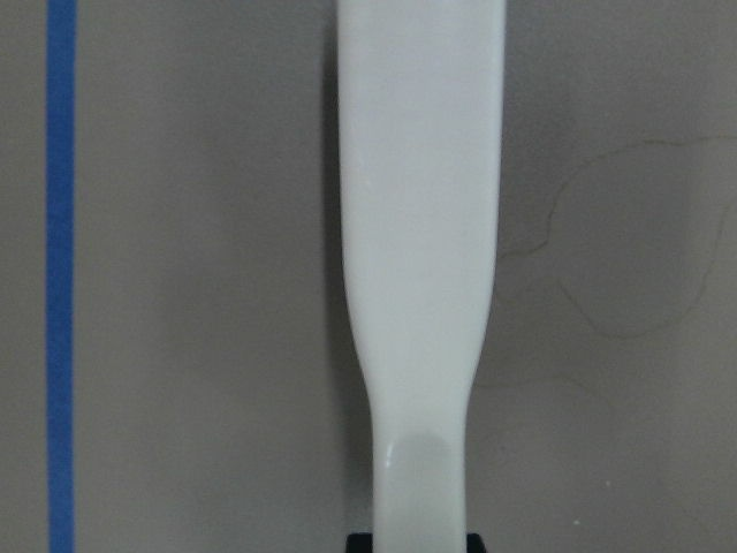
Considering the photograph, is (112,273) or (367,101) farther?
(112,273)

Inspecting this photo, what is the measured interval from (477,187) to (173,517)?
0.170 meters

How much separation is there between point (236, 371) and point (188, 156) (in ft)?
0.260

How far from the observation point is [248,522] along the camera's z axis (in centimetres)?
20.5

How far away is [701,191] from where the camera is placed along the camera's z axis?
0.612 feet

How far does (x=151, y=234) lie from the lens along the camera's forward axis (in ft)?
0.621

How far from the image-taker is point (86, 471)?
20.2 centimetres

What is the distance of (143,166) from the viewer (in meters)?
0.186

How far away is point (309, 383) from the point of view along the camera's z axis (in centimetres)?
19.7

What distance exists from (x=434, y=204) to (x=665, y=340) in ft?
0.388

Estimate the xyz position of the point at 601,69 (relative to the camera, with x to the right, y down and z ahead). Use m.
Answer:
(0.079, -0.070, 0.181)

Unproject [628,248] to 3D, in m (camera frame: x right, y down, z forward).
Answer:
(0.092, -0.009, 0.189)

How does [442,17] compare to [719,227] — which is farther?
[719,227]

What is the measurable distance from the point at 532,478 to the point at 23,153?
0.718ft

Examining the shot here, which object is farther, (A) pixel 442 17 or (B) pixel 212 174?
(B) pixel 212 174

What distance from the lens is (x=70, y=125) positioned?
7.24 inches

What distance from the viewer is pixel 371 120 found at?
0.431ft

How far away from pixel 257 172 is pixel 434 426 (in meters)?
0.106

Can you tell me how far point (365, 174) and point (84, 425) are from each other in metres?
0.150

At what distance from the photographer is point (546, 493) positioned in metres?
0.203

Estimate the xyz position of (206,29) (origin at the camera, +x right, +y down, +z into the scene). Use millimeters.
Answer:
(-55, -83, 179)
